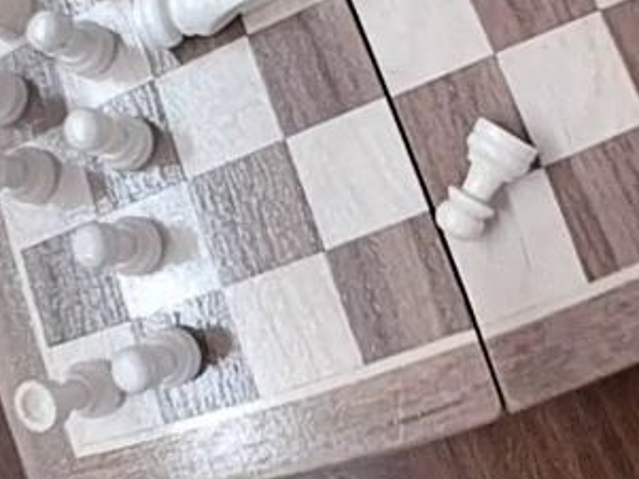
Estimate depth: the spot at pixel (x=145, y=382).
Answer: Roughly 16.7 centimeters from the viewpoint.
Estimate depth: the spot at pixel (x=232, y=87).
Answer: Roughly 18.8 centimeters from the viewpoint.
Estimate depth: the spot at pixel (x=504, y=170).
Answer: Roughly 16.0 centimeters from the viewpoint.
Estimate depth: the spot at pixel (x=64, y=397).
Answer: Roughly 17.4 centimeters from the viewpoint.
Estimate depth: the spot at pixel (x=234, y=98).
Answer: Roughly 18.7 centimeters from the viewpoint.
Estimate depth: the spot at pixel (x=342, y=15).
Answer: Roughly 18.0 centimeters from the viewpoint.
